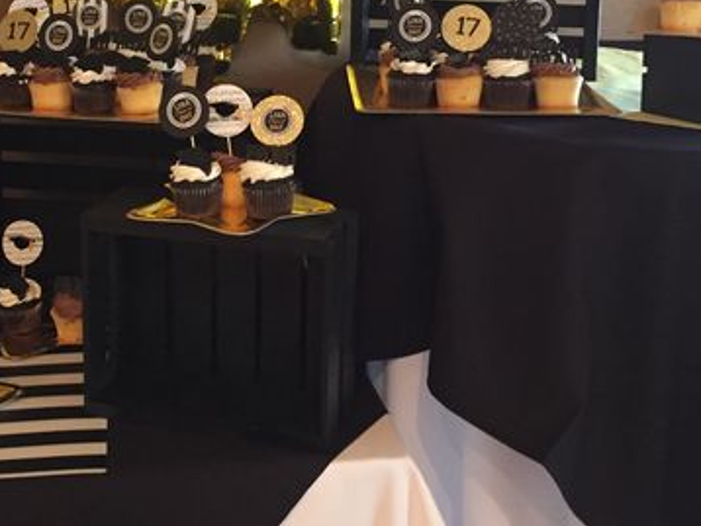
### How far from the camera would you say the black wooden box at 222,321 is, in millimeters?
1440 millimeters

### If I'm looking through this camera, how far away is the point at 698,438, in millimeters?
1312 millimeters

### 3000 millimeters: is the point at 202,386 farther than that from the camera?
nope

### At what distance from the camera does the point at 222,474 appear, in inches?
51.3 inches

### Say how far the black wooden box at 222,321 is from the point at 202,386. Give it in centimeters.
7.4 centimeters

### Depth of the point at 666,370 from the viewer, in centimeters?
130.0 centimeters

